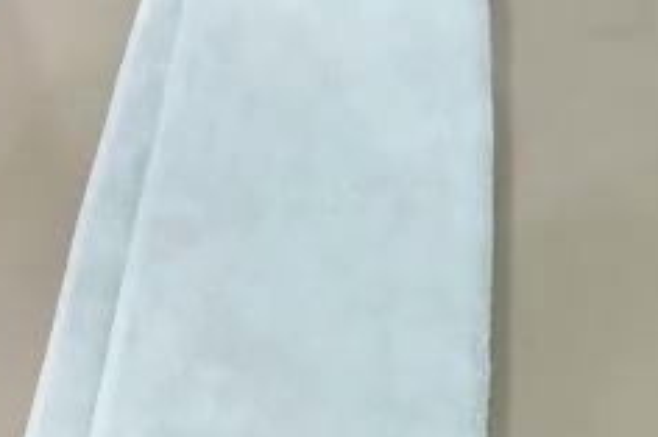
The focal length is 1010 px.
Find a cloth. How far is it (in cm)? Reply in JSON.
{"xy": [263, 385], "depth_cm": 40.5}
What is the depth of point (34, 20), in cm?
52.0
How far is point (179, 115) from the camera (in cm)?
47.6
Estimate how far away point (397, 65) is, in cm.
48.8
